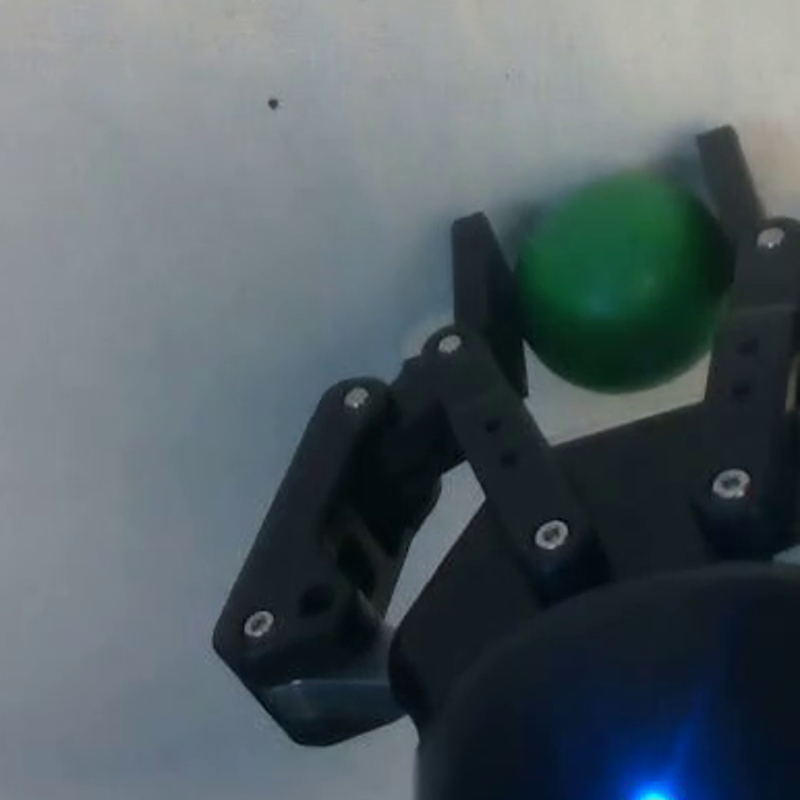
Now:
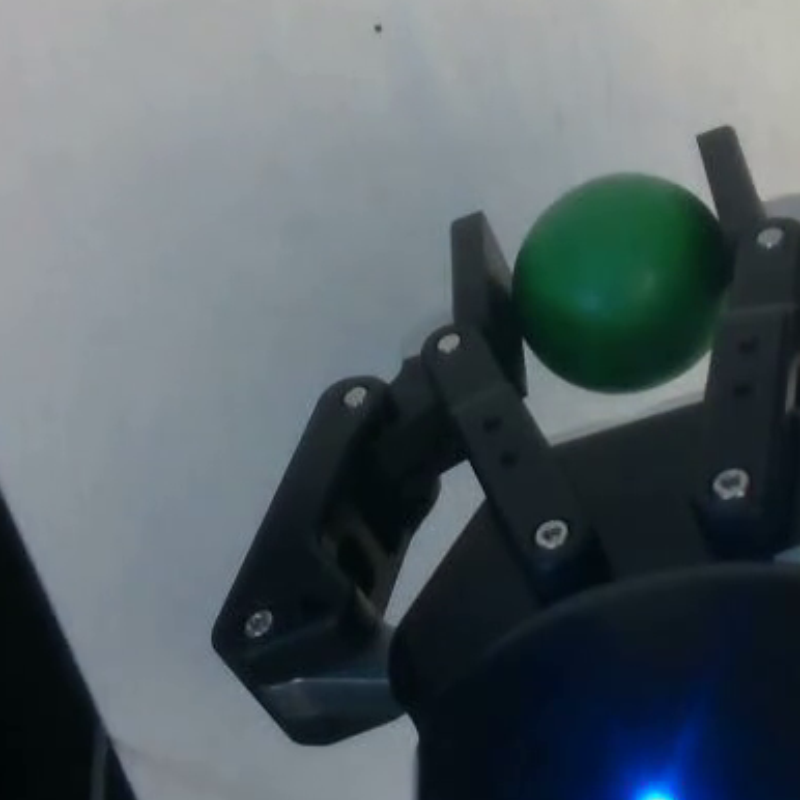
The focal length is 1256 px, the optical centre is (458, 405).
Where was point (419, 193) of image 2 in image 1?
[337, 317]
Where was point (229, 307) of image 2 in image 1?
[80, 458]
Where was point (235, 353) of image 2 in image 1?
[91, 512]
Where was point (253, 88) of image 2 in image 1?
[101, 183]
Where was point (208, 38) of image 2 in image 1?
[32, 117]
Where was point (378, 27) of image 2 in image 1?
[276, 103]
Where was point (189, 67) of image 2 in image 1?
[7, 156]
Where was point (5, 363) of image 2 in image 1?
out of view
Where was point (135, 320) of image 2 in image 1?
out of view
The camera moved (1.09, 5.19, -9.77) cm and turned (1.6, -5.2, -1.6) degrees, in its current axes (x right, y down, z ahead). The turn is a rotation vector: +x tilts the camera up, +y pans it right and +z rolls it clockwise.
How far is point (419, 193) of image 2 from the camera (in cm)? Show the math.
In image 1: (337, 317)
Lens distortion: small
With the camera's turn undone = (337, 317) rotated by (-1.6, 5.2, 1.6) degrees = (453, 351)
Disparity in y = 351 − 193 = 158 px
Pixels from centre = 351 − 405 = -54 px
Depth = (focal length × move down − pixels from centre × move ahead) / disparity = (1256 × 5.19 − (-54) × (-9.77)) / 158 = (6518.64 − 527.58) / 158 = 5991.06 / 158 = 37.9 cm
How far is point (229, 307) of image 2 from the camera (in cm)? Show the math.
In image 1: (80, 458)
Lens distortion: small
With the camera's turn undone = (80, 458) rotated by (-1.6, 5.2, 1.6) degrees = (199, 483)
Disparity in y = 483 − 307 = 176 px
Pixels from centre = 483 − 405 = 78 px
Depth = (focal length × move down − pixels from centre × move ahead) / disparity = (1256 × 5.19 − 78 × (-9.77)) / 176 = (6518.64 − (-762.06)) / 176 = 7280.7 / 176 = 41.4 cm
